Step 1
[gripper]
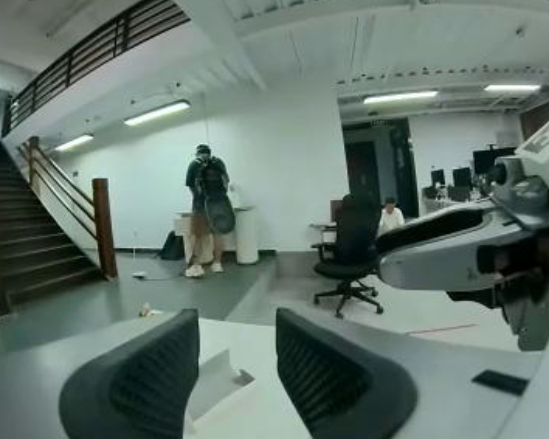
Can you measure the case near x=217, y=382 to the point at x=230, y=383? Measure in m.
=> 0.03 m
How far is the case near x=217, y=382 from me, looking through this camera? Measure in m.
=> 0.45 m
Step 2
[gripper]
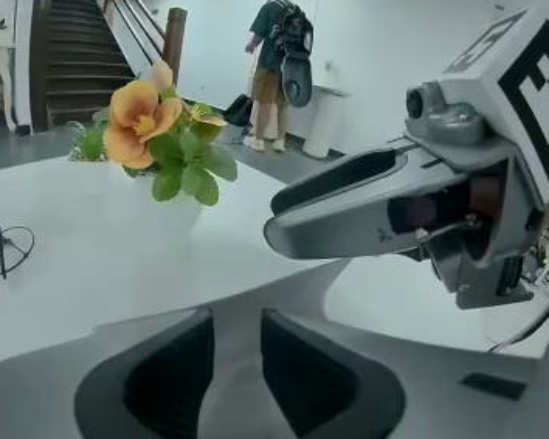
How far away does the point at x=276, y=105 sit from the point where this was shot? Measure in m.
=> 2.14 m
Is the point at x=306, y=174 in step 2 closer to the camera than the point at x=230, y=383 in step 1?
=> no
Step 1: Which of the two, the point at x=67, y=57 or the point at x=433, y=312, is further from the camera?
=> the point at x=67, y=57
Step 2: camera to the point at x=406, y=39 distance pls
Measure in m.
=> 1.94 m
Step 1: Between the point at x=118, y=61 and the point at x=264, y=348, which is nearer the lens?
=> the point at x=264, y=348
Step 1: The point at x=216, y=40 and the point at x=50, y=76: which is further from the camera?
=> the point at x=50, y=76
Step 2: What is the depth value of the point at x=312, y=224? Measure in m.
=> 0.12 m
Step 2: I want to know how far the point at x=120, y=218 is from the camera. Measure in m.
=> 0.21 m
